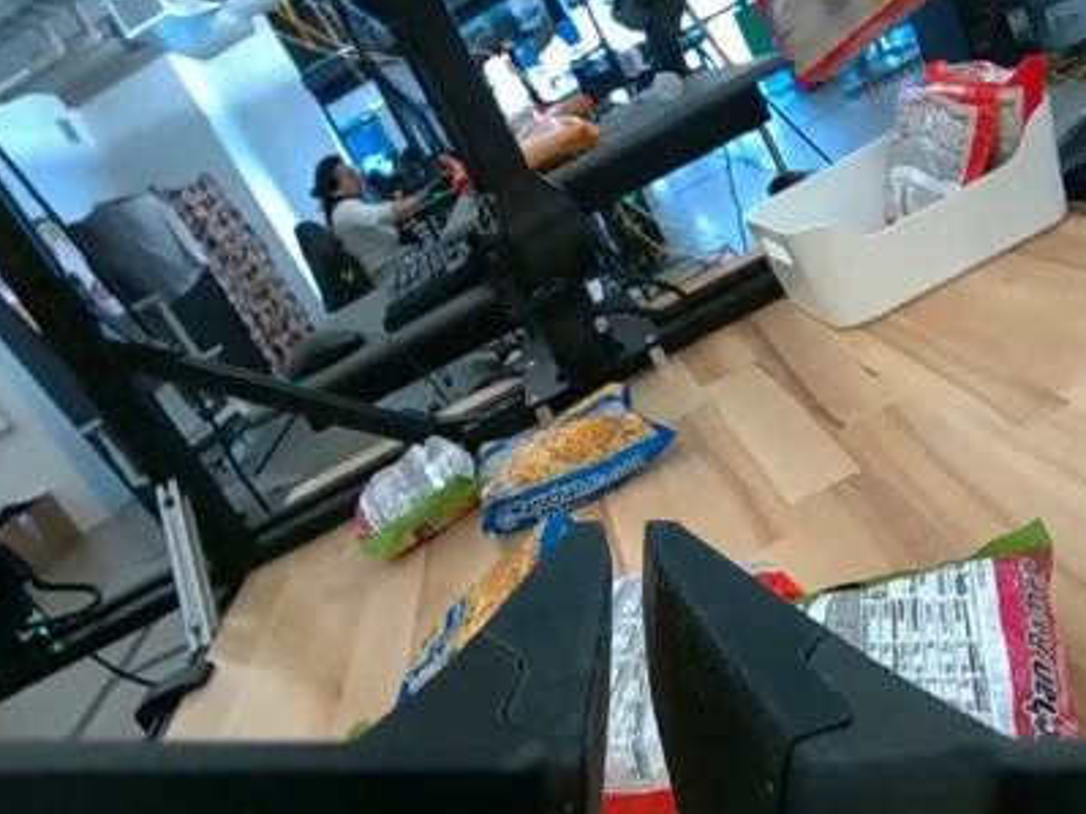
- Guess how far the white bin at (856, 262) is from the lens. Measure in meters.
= 0.596
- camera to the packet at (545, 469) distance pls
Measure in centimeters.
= 60.3
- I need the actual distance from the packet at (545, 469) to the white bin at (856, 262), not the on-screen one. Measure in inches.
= 9.9
